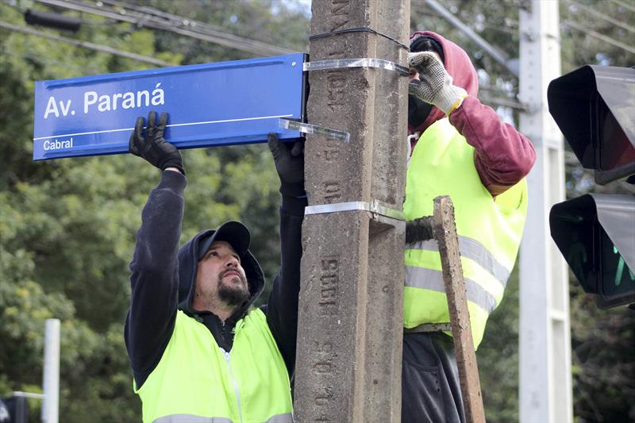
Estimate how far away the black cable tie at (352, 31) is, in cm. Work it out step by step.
Edge pixels: (309, 36), (408, 46)
Real size ≈ 31.3 cm
Size in pixels = √((408 - 309)² + (46 - 36)²) = 100 px
Focal length ≈ 1890 px
Distance from the camera = focal length · real size / size in pixels = 1890 · 31.3 / 100 = 591.6 cm
